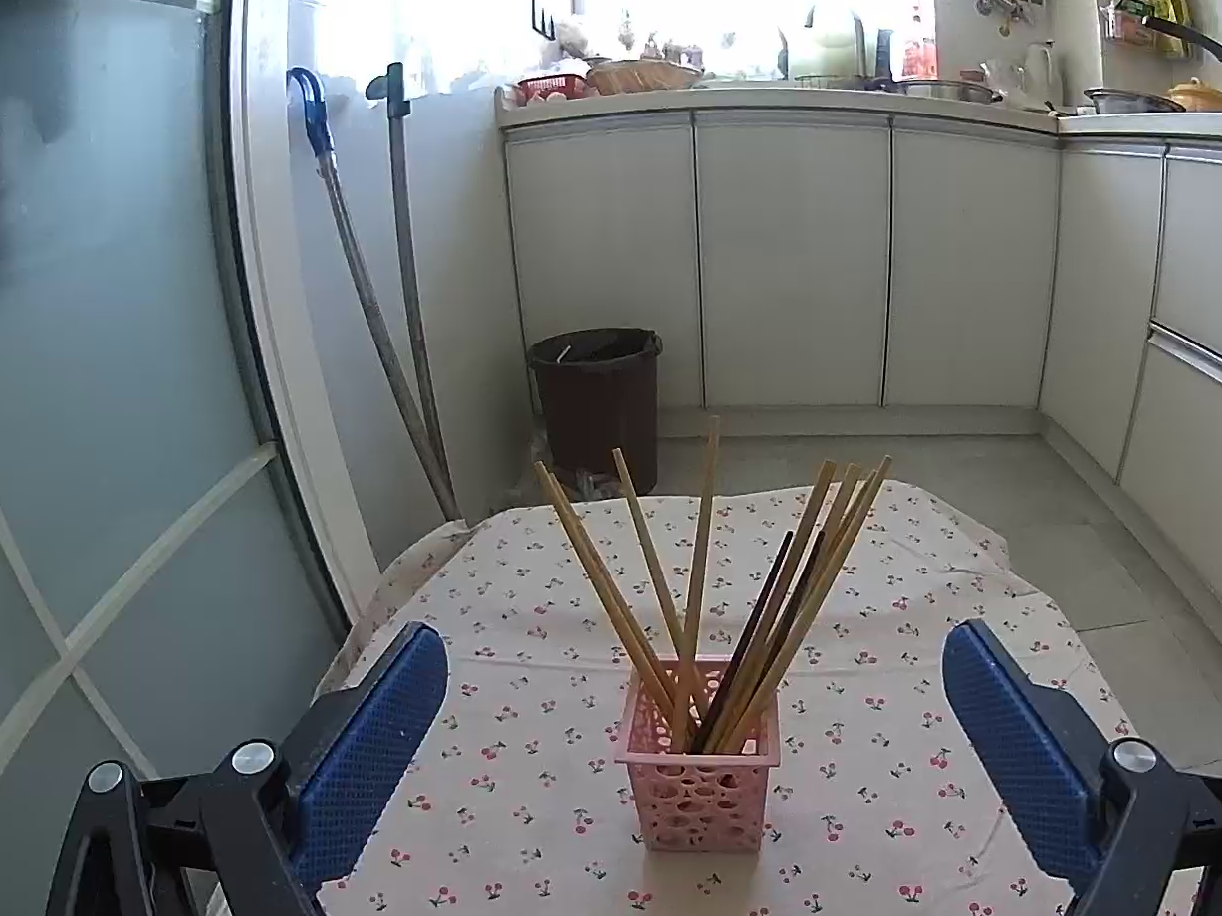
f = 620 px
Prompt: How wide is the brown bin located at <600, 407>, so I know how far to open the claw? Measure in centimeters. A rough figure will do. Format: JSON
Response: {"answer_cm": 22}

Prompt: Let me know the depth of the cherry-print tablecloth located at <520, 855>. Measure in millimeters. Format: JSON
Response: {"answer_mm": 298}

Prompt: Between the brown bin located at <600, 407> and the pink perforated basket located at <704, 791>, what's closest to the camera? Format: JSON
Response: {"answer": "pink perforated basket"}

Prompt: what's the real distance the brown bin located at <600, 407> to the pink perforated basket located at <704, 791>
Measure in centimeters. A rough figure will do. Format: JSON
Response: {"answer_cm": 86}

